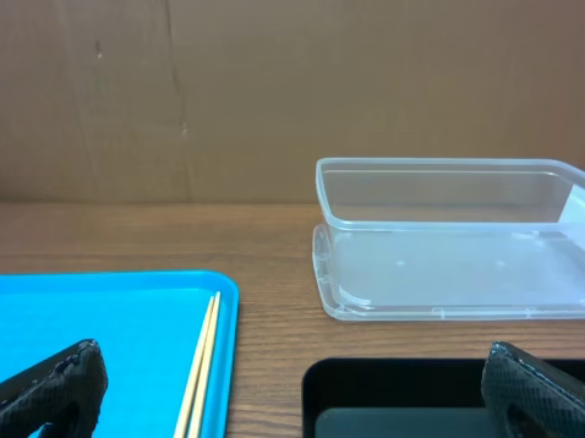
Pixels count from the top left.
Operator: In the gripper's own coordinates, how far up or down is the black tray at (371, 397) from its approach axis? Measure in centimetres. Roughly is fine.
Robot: 17 cm down.
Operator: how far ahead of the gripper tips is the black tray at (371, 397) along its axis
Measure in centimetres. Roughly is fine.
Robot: 14 cm.
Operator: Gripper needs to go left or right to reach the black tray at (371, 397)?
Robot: Right.
